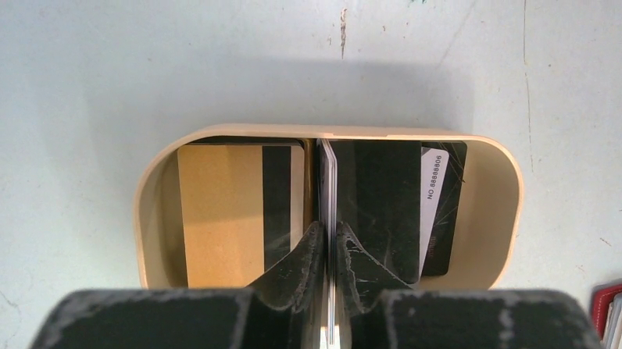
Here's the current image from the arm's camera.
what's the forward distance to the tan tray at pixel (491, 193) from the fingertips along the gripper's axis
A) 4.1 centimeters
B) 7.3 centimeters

A) 4.1 centimeters

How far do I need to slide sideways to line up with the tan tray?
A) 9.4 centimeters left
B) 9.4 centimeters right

B) 9.4 centimeters right

